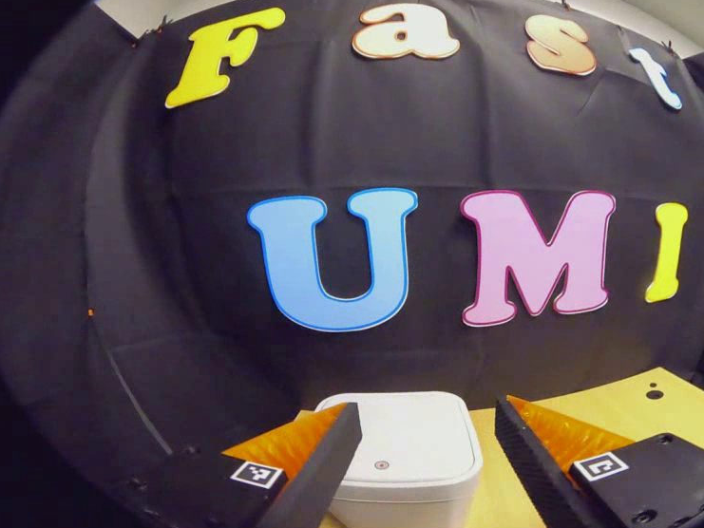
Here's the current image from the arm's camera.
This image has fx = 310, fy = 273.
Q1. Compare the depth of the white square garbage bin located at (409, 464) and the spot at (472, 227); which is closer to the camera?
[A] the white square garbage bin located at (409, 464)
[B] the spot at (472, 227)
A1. [A]

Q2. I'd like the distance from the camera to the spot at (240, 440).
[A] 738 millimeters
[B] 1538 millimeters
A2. [A]

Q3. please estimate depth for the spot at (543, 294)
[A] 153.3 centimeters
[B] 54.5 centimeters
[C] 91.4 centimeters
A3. [B]

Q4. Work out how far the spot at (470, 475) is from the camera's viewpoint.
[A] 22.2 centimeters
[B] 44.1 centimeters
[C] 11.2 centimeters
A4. [A]

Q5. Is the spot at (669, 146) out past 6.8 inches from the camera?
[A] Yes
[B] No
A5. [A]

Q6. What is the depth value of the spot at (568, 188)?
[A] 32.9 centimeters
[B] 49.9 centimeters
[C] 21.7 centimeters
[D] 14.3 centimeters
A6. [B]

